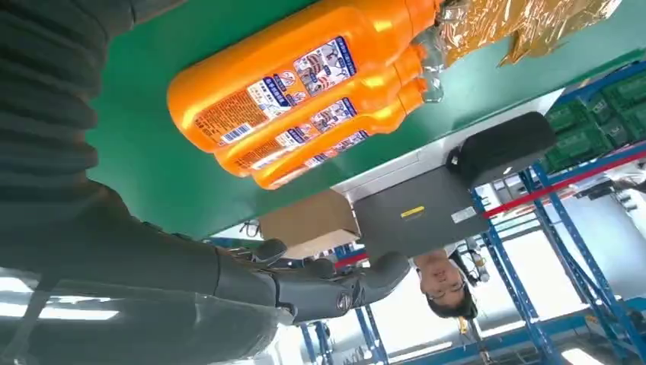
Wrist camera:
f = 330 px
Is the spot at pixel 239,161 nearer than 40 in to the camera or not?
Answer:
yes
